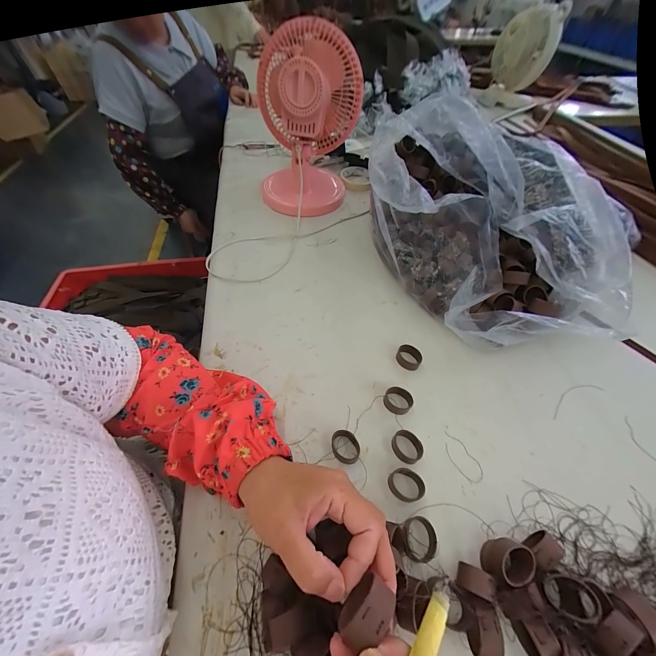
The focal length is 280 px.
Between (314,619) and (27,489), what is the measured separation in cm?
20.9

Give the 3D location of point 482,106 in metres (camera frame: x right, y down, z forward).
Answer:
(0.573, -0.825, 1.031)

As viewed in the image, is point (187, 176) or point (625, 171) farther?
point (187, 176)

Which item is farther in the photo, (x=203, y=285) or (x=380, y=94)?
(x=203, y=285)

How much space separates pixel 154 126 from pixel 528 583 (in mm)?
1227

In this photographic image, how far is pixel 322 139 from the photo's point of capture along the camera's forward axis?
0.602m

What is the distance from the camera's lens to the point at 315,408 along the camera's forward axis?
353 millimetres

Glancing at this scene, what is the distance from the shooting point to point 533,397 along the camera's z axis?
0.367 metres

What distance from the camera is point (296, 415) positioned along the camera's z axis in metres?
0.347

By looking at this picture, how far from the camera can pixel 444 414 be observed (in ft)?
1.153

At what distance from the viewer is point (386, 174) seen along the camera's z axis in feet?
1.325

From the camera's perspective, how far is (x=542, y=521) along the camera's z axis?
0.927 ft

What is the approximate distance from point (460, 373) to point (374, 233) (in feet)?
0.971

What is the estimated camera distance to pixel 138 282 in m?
0.994

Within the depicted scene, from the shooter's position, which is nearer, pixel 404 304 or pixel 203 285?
pixel 404 304

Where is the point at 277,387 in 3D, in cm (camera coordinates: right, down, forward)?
(-6.7, 8.0, 36.9)

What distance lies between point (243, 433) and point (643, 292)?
0.688 meters

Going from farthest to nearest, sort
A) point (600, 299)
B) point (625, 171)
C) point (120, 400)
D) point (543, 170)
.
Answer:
point (625, 171) > point (543, 170) > point (600, 299) > point (120, 400)

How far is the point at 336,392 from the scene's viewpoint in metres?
0.369

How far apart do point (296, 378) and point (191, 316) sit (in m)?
0.681

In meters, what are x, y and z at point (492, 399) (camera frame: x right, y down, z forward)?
(0.218, 0.095, 0.367)

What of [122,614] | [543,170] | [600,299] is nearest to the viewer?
[122,614]

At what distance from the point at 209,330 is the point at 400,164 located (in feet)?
1.193
